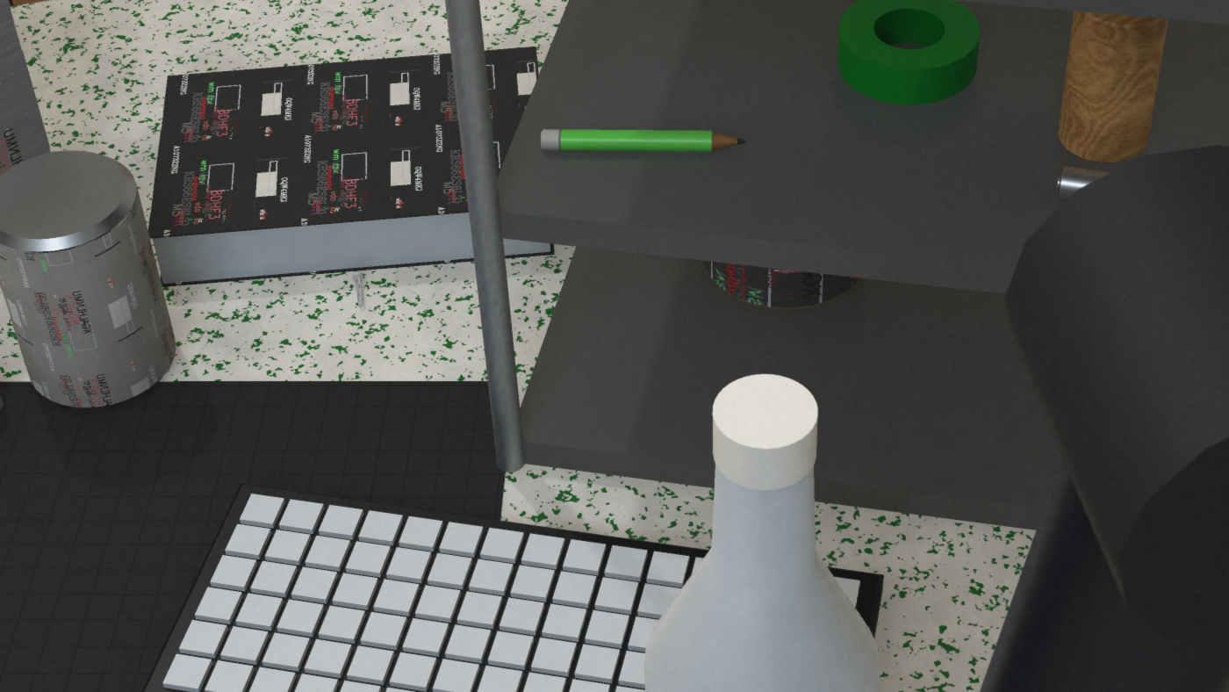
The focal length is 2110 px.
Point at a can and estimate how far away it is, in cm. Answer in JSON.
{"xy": [82, 280], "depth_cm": 98.2}
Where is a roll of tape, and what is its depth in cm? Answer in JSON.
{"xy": [908, 67], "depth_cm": 92.8}
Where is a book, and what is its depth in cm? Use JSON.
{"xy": [324, 168], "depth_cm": 112.1}
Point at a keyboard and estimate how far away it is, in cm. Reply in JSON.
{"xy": [423, 602], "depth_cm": 92.1}
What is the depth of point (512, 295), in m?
1.093
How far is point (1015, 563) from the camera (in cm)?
94.8
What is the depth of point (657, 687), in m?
0.668
